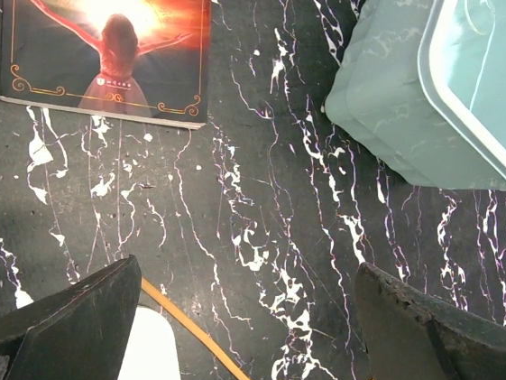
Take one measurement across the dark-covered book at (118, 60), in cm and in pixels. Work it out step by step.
Physical size ≈ 14.3 cm
Edges: (2, 57), (206, 64)
Size in the image = √((206 - 2)² + (64 - 57)²) = 204 px
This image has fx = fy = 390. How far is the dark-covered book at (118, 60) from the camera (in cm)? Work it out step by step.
Depth = focal length · physical size / size in the image = 390 · 14.3 / 204 = 27.3 cm
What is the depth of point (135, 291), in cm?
14.7
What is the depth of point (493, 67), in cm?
46.9
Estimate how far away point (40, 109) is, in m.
0.274
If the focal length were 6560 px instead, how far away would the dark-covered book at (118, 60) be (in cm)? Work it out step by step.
Depth = focal length · physical size / size in the image = 6560 · 14.3 / 204 = 459.8 cm
